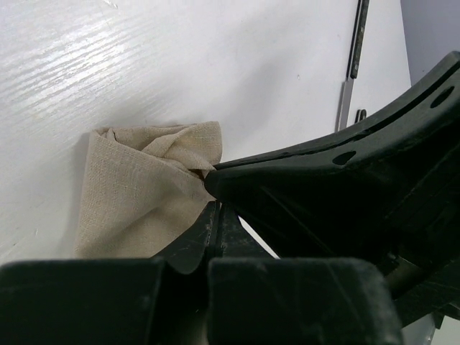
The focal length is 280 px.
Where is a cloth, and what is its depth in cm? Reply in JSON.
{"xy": [144, 195], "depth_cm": 14.9}
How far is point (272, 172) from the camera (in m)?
0.125
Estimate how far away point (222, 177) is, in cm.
14.4
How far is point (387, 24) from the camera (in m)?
0.397
